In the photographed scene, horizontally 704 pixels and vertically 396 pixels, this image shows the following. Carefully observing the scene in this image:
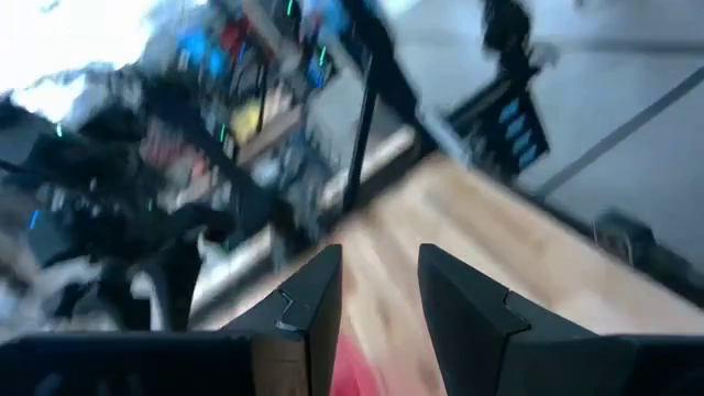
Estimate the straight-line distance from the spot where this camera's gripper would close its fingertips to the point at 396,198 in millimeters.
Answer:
605

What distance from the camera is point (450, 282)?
7.9 centimetres

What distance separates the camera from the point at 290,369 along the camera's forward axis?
48mm

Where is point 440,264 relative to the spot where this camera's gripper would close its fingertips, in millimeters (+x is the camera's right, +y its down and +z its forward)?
(11, -3, -20)

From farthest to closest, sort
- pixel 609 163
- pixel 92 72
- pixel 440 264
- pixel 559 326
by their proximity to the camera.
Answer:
pixel 609 163 > pixel 92 72 > pixel 440 264 > pixel 559 326

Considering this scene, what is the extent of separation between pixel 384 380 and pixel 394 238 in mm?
247

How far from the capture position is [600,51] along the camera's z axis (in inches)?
84.04

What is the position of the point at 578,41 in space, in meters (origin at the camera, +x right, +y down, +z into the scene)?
(1.467, -1.049, 2.314)

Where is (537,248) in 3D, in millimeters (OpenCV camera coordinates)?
(235, 61, 456)

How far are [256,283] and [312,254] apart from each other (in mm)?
148

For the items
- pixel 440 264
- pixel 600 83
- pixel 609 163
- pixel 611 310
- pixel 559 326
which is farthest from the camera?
pixel 600 83

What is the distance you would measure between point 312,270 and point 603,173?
180.7 cm

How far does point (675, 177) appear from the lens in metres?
1.337

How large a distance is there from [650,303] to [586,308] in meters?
0.054

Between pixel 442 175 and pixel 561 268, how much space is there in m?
0.305

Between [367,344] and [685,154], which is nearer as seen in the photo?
[367,344]

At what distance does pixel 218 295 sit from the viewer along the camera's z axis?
2.615ft

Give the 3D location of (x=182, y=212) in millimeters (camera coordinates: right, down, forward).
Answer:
(-160, 11, 328)

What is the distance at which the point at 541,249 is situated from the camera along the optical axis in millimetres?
451

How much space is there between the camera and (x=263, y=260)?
79.7cm

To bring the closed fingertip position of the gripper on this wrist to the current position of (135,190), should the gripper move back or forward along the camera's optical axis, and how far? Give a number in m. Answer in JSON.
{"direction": "forward", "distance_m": 0.195}

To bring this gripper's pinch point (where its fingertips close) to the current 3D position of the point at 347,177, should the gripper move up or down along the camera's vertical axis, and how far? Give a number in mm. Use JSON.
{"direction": "up", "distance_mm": 70}

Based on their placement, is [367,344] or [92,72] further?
[367,344]

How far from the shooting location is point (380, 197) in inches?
29.39

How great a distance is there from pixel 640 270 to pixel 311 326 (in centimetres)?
43.5

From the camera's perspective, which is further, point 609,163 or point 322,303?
point 609,163

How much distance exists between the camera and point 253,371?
35 mm
